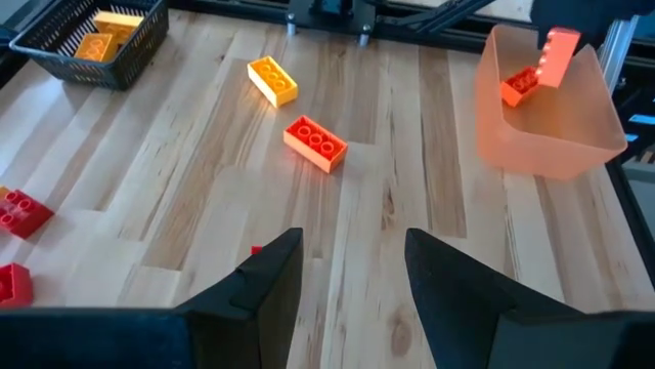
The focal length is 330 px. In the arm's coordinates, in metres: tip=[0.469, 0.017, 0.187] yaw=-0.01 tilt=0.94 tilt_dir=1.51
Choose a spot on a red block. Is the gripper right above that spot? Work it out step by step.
Red block: pixel (16, 297)
Where the gripper would land: (327, 344)
Offset right in the picture ≈ -0.244 m
Offset up in the picture ≈ 0.026 m
Picture right, in the arm's axes = (cos(yaw), sin(yaw)) = (cos(-0.01), sin(-0.01)) = (1.000, -0.010)
Picture up, in the arm's axes = (-sin(yaw), cos(yaw)) = (0.010, 1.000)
Move = offset right * picture right + offset up * picture up = -0.244 * (1.000, -0.010) + 0.026 * (0.010, 1.000) = (-0.244, 0.028) m
Goal = tip + move = (0.469, 0.017) + (-0.244, 0.028) = (0.225, 0.045) m
Length of the move = sqrt((-0.244)^2 + 0.028^2) = 0.246 m
Lined up (within 0.02 m)? 0.246 >= 0.02, so no
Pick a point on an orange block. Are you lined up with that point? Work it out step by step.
Orange block: pixel (310, 138)
Where the gripper would land: (327, 344)
Offset right in the picture ≈ -0.021 m
Offset up in the picture ≈ 0.199 m
Picture right, in the arm's axes = (cos(yaw), sin(yaw)) = (cos(-0.01), sin(-0.01)) = (1.000, -0.010)
Picture up, in the arm's axes = (-sin(yaw), cos(yaw)) = (0.010, 1.000)
Move = offset right * picture right + offset up * picture up = -0.021 * (1.000, -0.010) + 0.199 * (0.010, 1.000) = (-0.019, 0.199) m
Goal = tip + move = (0.469, 0.017) + (-0.019, 0.199) = (0.450, 0.216) m
Length of the move = sqrt((-0.019)^2 + 0.199^2) = 0.200 m
Lined up (within 0.02 m)? 0.200 >= 0.02, so no
